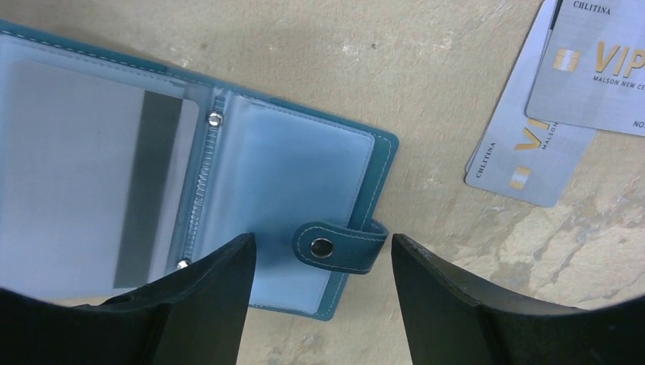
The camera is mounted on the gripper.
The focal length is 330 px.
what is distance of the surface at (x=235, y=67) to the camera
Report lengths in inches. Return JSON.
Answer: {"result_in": 5.3}
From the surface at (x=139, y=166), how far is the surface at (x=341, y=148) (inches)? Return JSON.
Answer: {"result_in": 3.1}
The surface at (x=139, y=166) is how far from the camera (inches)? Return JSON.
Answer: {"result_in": 5.0}
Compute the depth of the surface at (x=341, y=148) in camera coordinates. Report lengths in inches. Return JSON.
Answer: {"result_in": 5.6}
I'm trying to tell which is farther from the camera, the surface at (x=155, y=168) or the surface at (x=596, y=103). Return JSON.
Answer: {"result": "surface at (x=596, y=103)"}
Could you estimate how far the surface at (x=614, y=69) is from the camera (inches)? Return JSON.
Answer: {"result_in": 5.9}
